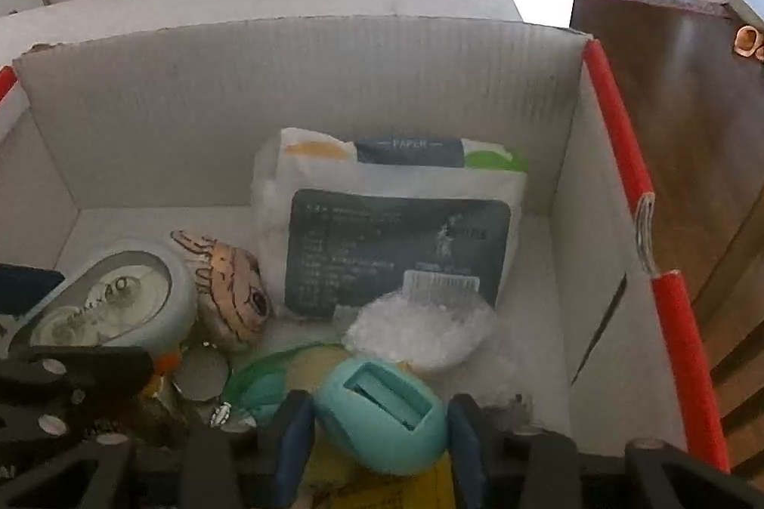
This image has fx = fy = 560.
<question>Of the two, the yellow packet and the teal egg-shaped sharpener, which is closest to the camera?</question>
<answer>teal egg-shaped sharpener</answer>
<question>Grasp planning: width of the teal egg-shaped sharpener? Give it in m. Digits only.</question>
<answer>0.036</answer>
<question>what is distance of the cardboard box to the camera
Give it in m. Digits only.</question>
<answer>0.233</answer>
